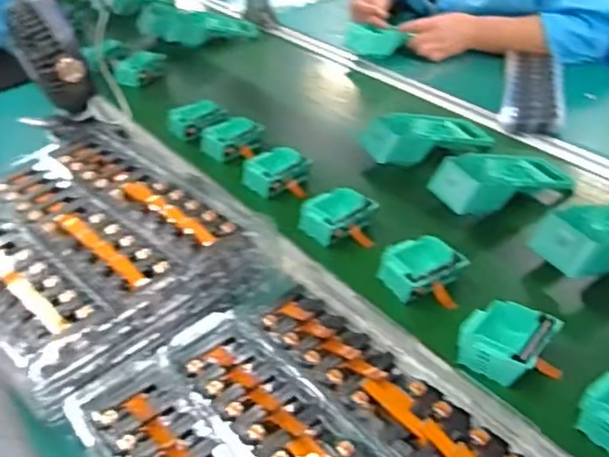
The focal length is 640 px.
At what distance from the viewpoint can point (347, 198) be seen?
819 mm

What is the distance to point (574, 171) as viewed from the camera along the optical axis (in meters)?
0.931

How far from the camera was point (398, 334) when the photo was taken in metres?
0.596

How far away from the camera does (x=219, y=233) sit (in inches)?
27.36

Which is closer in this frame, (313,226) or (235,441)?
(235,441)

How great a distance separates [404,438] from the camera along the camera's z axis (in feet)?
1.642

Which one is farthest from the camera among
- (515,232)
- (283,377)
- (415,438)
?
(515,232)

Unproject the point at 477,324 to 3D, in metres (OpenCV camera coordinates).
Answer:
(0.170, 0.094, 0.617)

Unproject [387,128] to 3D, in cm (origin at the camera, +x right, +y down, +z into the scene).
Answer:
(12.1, -14.4, 93.3)

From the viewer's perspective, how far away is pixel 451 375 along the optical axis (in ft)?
1.841

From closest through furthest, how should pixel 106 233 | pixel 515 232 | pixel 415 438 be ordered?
1. pixel 415 438
2. pixel 106 233
3. pixel 515 232

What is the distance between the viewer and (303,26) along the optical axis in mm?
1616

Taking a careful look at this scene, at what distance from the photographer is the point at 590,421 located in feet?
1.730

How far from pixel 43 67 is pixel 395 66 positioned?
659 mm

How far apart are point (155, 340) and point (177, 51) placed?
3.269 ft

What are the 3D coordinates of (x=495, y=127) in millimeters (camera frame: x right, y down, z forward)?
(311, -164, 1032)

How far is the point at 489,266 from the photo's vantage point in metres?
0.743

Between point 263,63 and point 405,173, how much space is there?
0.619m

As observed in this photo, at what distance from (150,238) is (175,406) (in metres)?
0.207

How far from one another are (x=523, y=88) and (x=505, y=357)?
0.660m

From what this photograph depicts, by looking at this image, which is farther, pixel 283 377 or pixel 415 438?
pixel 283 377

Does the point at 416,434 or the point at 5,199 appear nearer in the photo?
the point at 416,434

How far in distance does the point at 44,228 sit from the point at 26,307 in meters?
0.131
